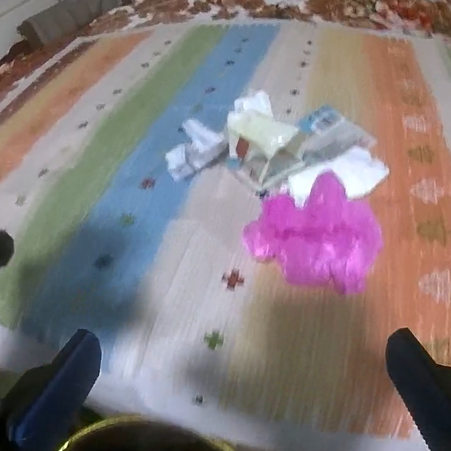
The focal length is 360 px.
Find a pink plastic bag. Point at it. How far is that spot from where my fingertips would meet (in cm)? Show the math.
Where the fingertips would meet: pixel (245, 333), depth ≈ 12.9 cm
Pink plastic bag: pixel (327, 241), depth ≈ 27.9 cm
Ahead = object depth - fingertip depth = 27.9 - 12.9 = 15.0 cm
Right of the fingertips ≈ 6.7 cm
Down from the fingertips ≈ -3.2 cm
Total distance = sqrt(ahead^2 + right^2 + down^2) = sqrt(15.0^2 + 6.7^2 + (-3.2)^2) = 16.7 cm
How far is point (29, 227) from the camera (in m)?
0.40
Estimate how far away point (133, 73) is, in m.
0.66
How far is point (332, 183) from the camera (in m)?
0.27
